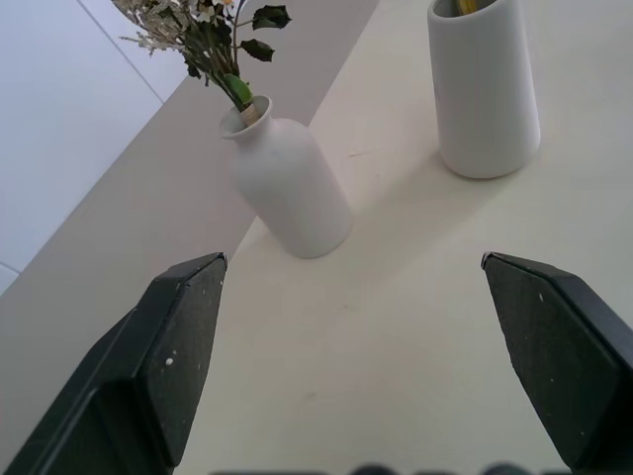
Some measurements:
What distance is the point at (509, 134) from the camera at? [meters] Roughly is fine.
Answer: 0.30 m
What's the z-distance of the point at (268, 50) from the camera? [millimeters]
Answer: 257 mm
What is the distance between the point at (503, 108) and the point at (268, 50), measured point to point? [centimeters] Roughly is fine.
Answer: 18 cm
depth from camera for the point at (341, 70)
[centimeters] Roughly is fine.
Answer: 53 cm
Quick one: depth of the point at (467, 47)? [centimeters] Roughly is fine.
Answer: 26 cm
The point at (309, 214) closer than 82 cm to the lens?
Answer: Yes
